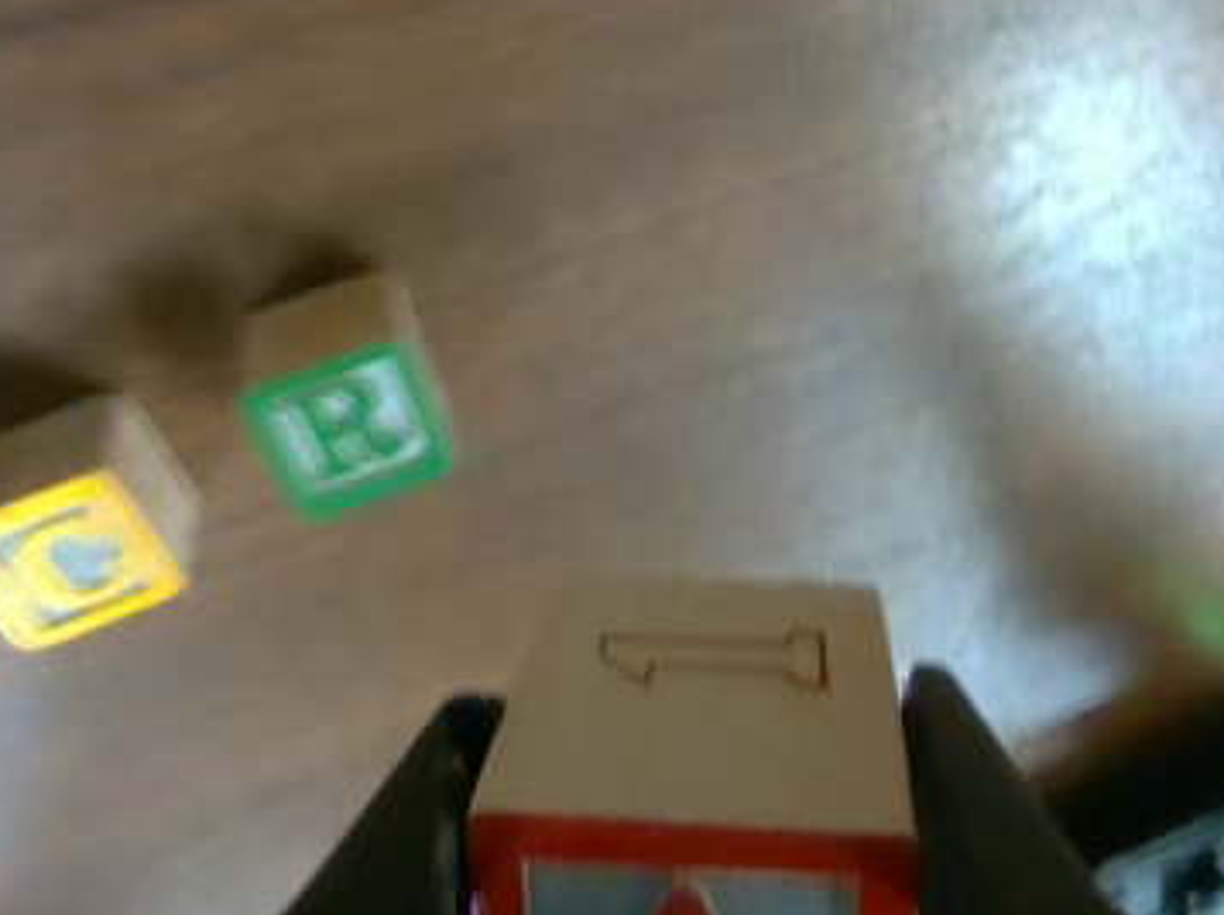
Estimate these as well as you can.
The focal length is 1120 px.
If this photo were printed on thin paper and held up to a light, would the cube near (348, 423) look to the left or right of the block near (690, 820) when seen from the front?
Answer:
left
Suppose the cube near (348, 423) and the block near (690, 820) switched positions. On which side of the cube near (348, 423) would the block near (690, 820) then be, right or left?
Answer:
left
If the arm drove the camera straight at either of the cube near (348, 423) or the block near (690, 820) at the same speed, which would leave more time to stop before impact?
Answer:
the cube
In pixel coordinates with the origin at the top-left and y increasing downward, which has the smaller y value: the block near (690, 820) or the cube near (348, 423)?
Answer:
the cube
